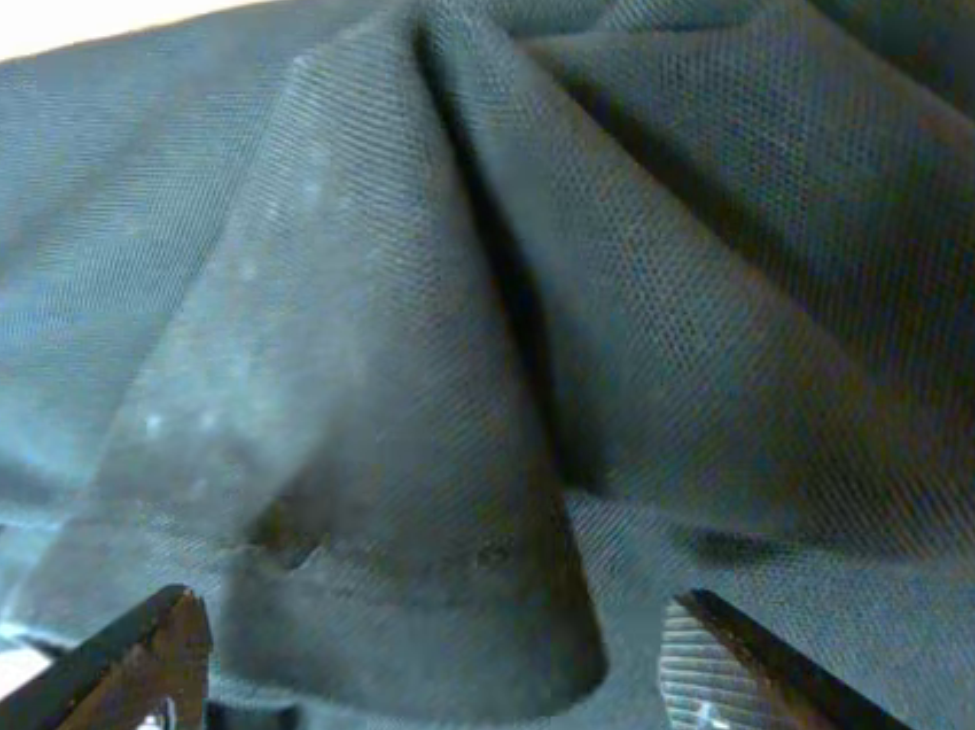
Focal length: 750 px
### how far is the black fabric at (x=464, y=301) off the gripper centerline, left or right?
right: 0.4 cm

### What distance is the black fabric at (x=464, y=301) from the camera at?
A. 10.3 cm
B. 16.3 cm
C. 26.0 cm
A

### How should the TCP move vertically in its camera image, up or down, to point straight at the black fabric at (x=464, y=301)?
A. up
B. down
A

